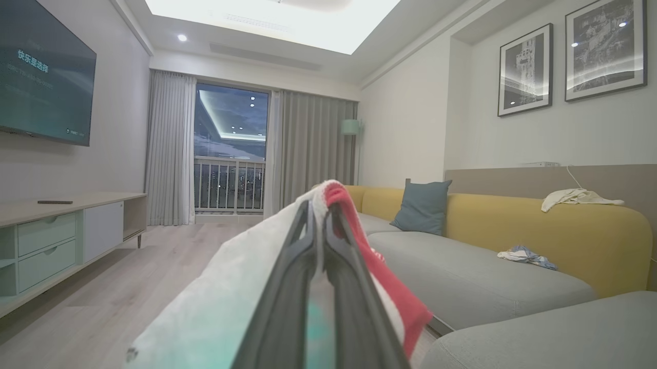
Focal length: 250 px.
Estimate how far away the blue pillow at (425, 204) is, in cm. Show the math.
Physical size: about 35.8 cm
Edge pixels: (402, 201), (446, 208)
Size in the image = sqrt((446 - 402)^2 + (208 - 201)^2) = 45 px
Distance from the camera = focal length * physical size / size in the image = 250 * 35.8 / 45 = 198.9 cm
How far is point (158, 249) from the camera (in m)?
2.166
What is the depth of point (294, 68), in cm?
359.6
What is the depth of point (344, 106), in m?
3.962
